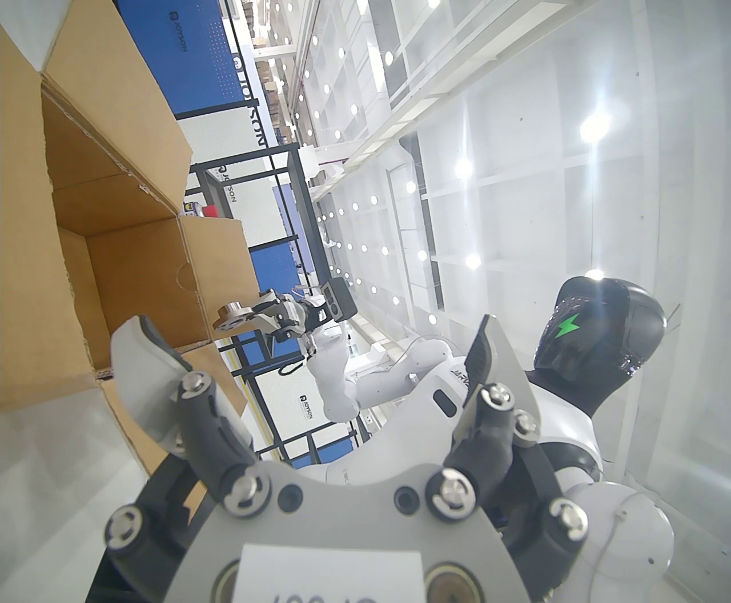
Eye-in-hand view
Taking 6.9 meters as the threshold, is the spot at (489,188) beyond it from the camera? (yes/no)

no

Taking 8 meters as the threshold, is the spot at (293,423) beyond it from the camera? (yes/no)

no

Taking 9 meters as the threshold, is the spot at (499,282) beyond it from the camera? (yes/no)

no

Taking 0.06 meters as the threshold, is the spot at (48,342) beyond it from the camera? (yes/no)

yes

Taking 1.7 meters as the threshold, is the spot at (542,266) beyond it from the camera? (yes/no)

yes

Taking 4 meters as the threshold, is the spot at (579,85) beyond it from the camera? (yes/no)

no

